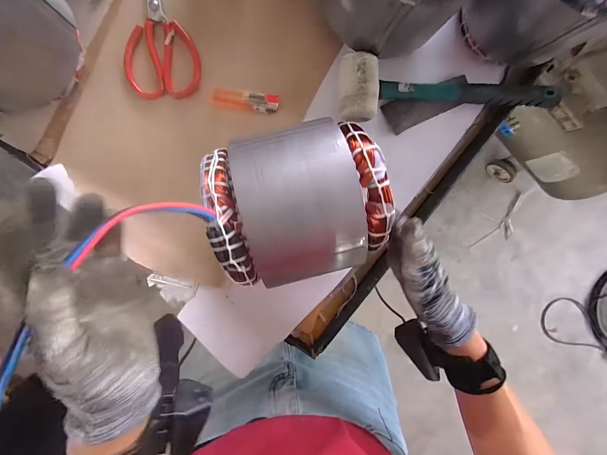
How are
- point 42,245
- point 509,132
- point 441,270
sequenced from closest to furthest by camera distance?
point 42,245
point 441,270
point 509,132

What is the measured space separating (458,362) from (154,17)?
51.0 cm

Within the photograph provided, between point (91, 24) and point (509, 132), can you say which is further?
point (509, 132)

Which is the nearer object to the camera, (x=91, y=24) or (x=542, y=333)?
(x=91, y=24)

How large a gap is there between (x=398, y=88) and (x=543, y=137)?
992mm

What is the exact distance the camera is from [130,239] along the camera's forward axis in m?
0.350

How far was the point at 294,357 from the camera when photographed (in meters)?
0.468

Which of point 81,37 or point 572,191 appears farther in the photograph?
point 572,191

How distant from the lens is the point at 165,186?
382mm

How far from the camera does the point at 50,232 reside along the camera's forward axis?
0.636 feet

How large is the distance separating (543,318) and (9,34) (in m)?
1.927

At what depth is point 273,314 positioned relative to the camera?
42.5cm

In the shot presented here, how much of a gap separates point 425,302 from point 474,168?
115.7 cm

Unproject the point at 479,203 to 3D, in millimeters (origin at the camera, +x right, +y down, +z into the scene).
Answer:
(750, -103, 1259)

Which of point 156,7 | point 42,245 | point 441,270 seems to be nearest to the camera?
point 42,245

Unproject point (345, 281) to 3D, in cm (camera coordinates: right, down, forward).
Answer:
(5.8, 7.6, 41.3)

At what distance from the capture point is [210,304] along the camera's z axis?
14.85 inches

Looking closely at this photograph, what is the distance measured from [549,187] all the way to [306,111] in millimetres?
1153

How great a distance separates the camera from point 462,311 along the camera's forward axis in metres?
0.288

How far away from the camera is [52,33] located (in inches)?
11.76

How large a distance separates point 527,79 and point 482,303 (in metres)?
1.314

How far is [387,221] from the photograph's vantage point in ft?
0.884

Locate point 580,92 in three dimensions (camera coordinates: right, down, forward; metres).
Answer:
(0.721, -0.351, 0.770)
